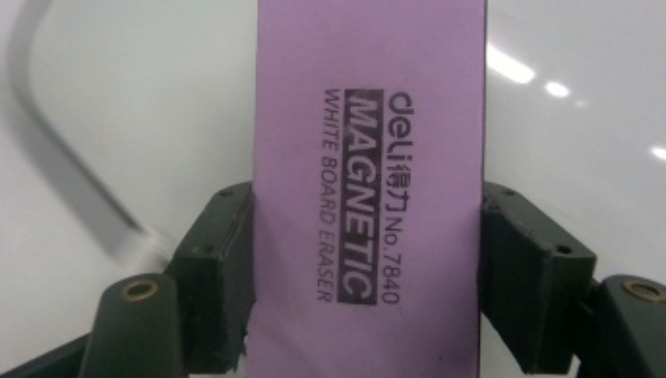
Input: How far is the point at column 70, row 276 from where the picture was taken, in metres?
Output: Maybe 0.157 m.
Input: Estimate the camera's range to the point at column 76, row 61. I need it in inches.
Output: Around 6.4 in.
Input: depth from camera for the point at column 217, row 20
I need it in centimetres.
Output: I'd estimate 14.2 cm.
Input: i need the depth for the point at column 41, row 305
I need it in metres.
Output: Its depth is about 0.148 m.
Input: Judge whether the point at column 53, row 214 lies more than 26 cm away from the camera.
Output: No.
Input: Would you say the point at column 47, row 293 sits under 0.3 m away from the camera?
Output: Yes.
